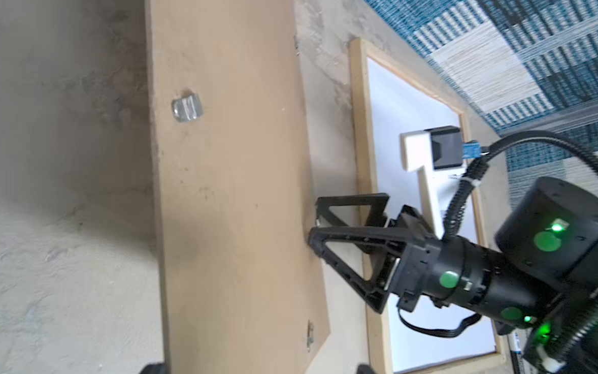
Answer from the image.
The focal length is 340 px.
Need depth of the surface at (490,30) from the camera. In centimetres, please. Roughly 67.5 centimeters.
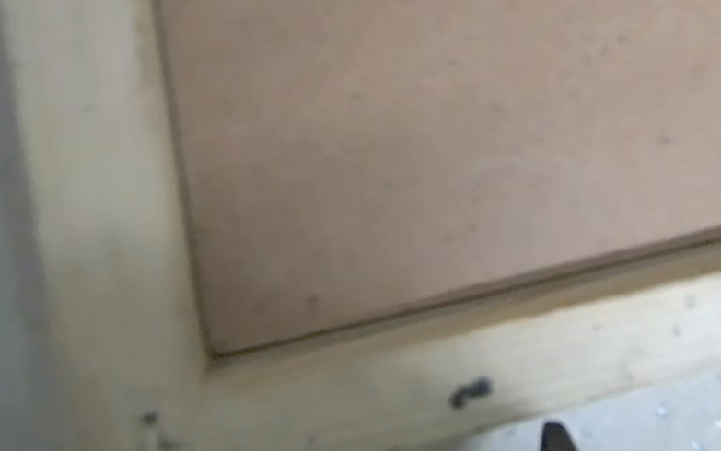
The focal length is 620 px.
Need depth of the surface at (535,324) from the camera. In centimetres, please. Roughly 9.0 centimeters.
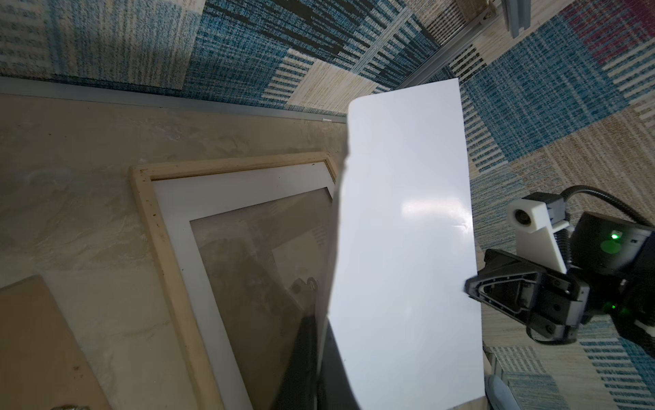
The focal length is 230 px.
Need depth of the surface at (96,187) from the camera. In centimetres, please. Roughly 22.7 centimeters.
